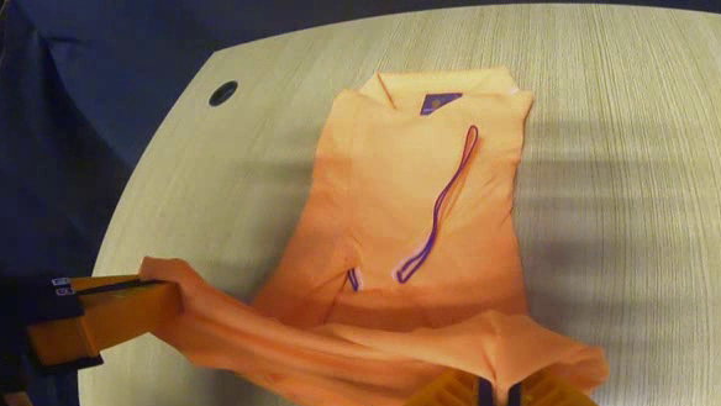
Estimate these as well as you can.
Question: How far from the surface at (700, 80) is the surface at (285, 209)?
Answer: About 449 mm

Question: In this picture, how far from the camera is the surface at (274, 272)?
Answer: About 348 mm

Question: From where the camera stands, is the surface at (648, 122) or the surface at (285, 209) closer?
Answer: The surface at (648, 122)

Question: Given 700 mm, is the surface at (240, 385) nearer the camera than that? Yes or no?
Answer: Yes

Question: Of the two, the surface at (687, 404) and the surface at (700, 80), which is closest to the camera?
Answer: The surface at (687, 404)

Question: Depth reading at the surface at (479, 235)?
Answer: About 288 mm

Question: What distance separates the surface at (687, 404) from the surface at (479, 235)?
Answer: About 208 mm

Question: If I drew a straight line from the surface at (274, 272) to the surface at (240, 385), how long would it be?
Answer: About 124 mm

